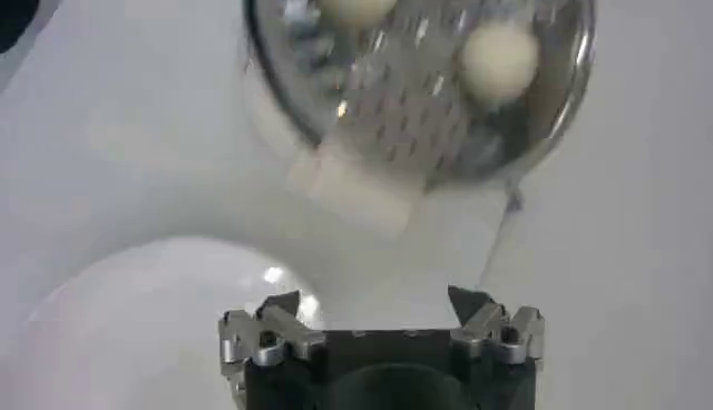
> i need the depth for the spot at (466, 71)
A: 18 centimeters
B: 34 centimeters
B
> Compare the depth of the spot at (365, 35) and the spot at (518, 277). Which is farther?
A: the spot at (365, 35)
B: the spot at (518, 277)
B
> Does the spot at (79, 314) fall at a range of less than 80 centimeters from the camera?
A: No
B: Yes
B
